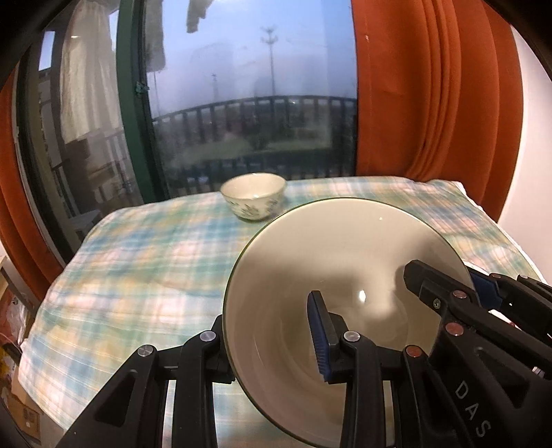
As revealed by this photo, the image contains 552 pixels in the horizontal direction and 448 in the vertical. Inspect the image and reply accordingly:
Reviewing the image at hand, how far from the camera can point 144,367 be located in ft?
0.177

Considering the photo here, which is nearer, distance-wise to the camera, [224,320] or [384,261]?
[224,320]

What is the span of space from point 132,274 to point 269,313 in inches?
12.20

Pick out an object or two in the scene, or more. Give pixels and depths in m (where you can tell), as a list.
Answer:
- checked cloth (144,254): 0.342 m
- small floral bowl (253,200): 0.340 m
- window (248,103)

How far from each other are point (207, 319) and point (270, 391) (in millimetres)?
191

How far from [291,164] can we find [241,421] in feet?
2.326

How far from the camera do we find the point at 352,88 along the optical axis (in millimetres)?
527

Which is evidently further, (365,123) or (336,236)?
(365,123)

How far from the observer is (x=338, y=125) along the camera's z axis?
0.614m

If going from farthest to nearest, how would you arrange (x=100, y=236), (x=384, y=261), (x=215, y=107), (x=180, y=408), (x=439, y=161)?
(x=215, y=107), (x=439, y=161), (x=100, y=236), (x=384, y=261), (x=180, y=408)

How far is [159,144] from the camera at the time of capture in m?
0.593

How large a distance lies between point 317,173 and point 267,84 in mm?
357

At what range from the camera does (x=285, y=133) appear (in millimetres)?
628

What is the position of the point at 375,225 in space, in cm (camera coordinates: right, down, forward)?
(5.8, -0.9, 11.8)

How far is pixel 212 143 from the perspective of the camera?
2.048 ft

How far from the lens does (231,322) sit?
0.248ft

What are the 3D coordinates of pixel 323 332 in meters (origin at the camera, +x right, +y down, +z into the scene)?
(0.018, 0.036, 0.078)

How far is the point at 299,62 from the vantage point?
1.554ft
